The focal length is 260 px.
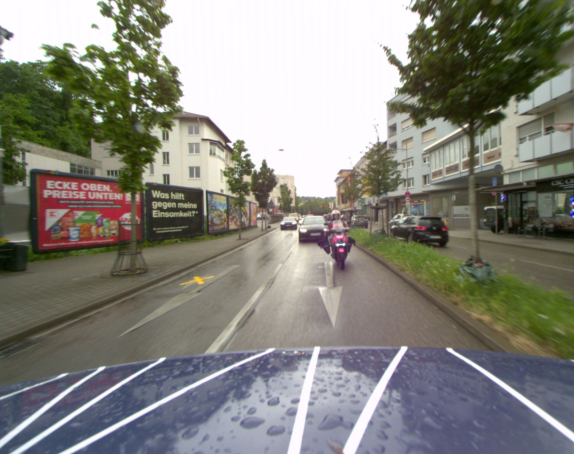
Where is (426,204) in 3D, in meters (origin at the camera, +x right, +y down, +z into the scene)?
(18.08, -2.93, 30.98)

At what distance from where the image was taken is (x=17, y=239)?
935cm

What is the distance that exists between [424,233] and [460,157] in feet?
55.5

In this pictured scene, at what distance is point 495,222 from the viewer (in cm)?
1725

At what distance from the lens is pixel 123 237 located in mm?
12158

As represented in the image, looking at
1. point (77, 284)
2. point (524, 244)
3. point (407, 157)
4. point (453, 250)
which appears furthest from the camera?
point (407, 157)

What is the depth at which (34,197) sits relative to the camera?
9532mm

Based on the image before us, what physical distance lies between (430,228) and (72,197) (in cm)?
1399

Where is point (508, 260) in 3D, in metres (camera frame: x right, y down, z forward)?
(7.99, 1.23, 8.40)

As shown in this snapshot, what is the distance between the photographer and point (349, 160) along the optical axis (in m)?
18.0

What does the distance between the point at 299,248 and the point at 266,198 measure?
535 inches

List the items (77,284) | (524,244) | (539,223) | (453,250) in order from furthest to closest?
(539,223) > (524,244) > (453,250) > (77,284)

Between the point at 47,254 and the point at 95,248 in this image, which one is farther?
the point at 95,248

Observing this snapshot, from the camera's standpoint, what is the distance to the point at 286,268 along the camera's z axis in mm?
8407

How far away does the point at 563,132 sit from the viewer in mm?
10521

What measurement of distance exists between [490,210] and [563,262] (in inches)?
465

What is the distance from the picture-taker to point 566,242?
11.9 m

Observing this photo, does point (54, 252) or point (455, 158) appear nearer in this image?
point (54, 252)

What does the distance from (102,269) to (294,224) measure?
2125 centimetres

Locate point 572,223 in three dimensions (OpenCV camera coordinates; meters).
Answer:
(14.86, -0.17, 11.64)

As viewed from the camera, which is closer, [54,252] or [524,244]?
[54,252]

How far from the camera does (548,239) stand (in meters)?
13.0

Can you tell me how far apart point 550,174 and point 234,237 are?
2028cm
